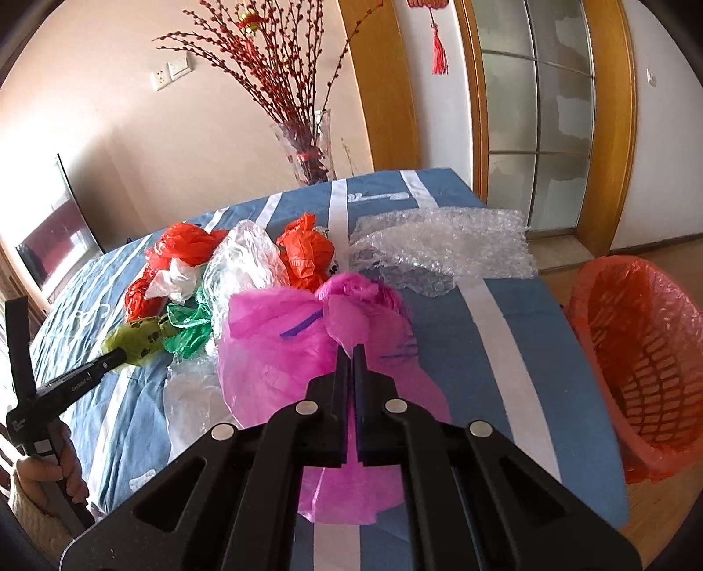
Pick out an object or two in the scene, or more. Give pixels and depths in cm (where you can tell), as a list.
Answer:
- red-lined basket [637, 351]
- crumpled pink plastic bag [281, 351]: 13.7 cm
- olive bag [143, 336]: 22.7 cm
- cloth [505, 351]: 18.2 cm

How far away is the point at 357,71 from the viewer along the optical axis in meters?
0.616

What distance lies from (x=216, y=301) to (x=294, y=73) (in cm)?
45.3

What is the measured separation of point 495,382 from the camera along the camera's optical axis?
0.166 meters

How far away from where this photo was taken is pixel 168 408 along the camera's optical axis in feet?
0.533

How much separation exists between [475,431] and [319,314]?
10.7 cm

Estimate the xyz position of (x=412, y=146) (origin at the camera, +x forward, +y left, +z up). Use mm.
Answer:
(781, -200, 451)

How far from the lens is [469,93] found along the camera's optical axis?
647 millimetres

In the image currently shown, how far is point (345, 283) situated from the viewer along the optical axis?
16.8 centimetres

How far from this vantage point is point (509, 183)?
3.790 feet

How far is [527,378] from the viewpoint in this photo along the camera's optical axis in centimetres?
16.1

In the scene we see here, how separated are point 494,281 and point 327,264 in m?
0.163

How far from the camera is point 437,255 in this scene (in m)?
0.232

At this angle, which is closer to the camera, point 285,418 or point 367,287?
point 285,418

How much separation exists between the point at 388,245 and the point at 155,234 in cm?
62.7

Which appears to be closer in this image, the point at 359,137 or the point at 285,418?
the point at 285,418

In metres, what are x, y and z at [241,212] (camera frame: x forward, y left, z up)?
(0.488, 0.214, 0.144)

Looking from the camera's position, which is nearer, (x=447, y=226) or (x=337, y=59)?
(x=447, y=226)
